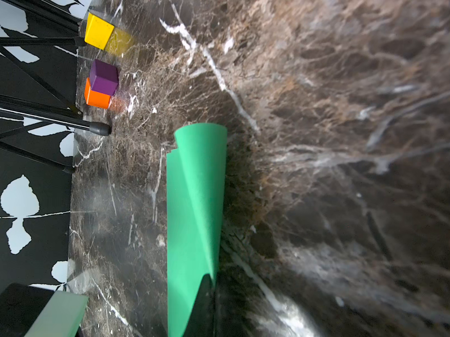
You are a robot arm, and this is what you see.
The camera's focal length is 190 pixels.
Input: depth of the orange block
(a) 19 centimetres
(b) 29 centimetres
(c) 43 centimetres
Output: (b) 29 centimetres
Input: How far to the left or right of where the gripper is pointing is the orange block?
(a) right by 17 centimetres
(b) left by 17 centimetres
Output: (b) left by 17 centimetres
